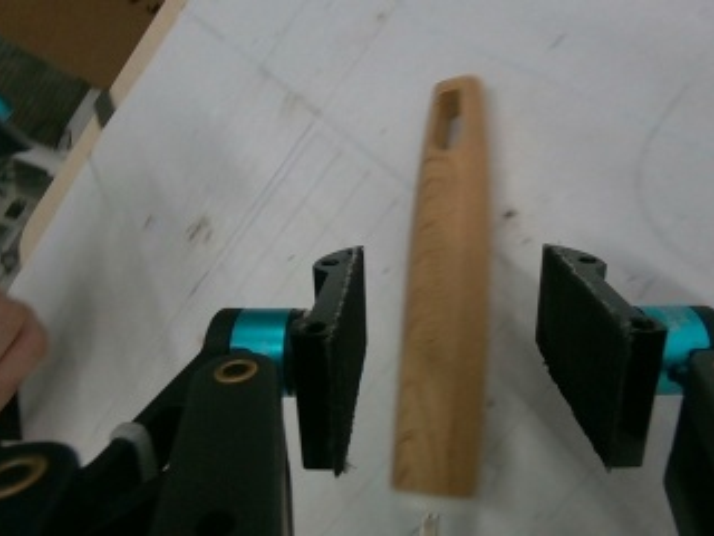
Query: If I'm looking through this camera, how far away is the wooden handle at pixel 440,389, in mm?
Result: 122 mm
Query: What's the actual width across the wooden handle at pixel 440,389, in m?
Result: 0.022 m
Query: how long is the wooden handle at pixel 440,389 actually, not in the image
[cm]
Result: 12.4 cm
